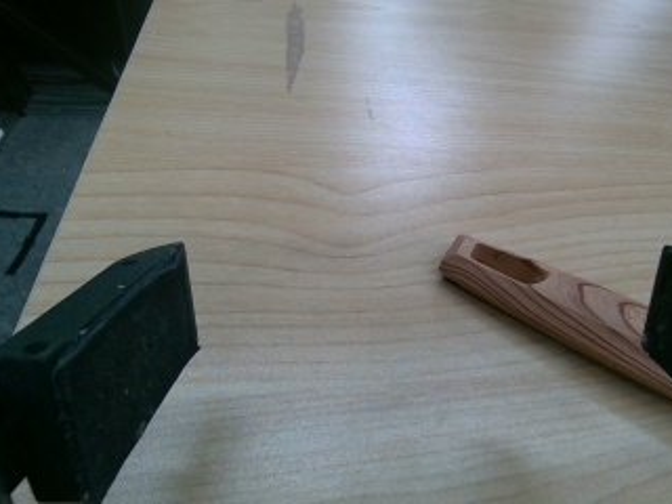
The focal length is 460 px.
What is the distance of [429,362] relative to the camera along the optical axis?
0.125 meters

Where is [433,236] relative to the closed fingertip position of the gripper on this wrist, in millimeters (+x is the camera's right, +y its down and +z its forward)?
(15, -7, 45)

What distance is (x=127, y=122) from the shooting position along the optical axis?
183mm

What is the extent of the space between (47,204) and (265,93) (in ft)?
3.213

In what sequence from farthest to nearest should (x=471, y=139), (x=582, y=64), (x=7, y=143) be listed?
(x=7, y=143)
(x=582, y=64)
(x=471, y=139)

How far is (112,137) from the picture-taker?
0.177 meters

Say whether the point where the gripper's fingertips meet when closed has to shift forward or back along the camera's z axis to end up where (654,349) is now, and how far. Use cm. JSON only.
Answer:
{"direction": "back", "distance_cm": 2.6}

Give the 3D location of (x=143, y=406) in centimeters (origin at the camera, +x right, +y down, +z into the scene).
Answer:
(-2.9, 2.3, 7.1)

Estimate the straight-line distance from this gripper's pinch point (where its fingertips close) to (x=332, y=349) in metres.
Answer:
0.035

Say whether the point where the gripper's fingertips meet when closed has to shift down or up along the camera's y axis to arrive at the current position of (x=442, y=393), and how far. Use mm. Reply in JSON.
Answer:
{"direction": "down", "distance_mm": 36}

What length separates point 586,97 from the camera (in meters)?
0.222

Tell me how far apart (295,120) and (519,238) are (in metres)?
0.102

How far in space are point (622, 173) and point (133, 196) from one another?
0.192m

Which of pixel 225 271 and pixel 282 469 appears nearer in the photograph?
pixel 282 469

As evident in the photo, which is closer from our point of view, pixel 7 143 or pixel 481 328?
pixel 481 328

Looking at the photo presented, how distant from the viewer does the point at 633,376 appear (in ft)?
0.390

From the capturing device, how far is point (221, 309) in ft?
0.434

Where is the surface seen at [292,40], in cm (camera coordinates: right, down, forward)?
(-2.2, -10.8, 23.5)

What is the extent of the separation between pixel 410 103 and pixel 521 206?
73 mm

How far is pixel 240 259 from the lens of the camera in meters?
0.144

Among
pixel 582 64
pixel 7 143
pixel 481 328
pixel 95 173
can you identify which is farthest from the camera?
pixel 7 143

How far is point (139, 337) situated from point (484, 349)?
9.3 cm

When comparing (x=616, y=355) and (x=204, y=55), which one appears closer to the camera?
(x=616, y=355)

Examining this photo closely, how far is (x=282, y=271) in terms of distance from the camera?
14.2 cm

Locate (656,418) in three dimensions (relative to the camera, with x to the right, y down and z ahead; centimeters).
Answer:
(8.7, 4.5, 11.6)

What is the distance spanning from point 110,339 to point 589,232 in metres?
0.158

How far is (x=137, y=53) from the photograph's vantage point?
8.54 inches
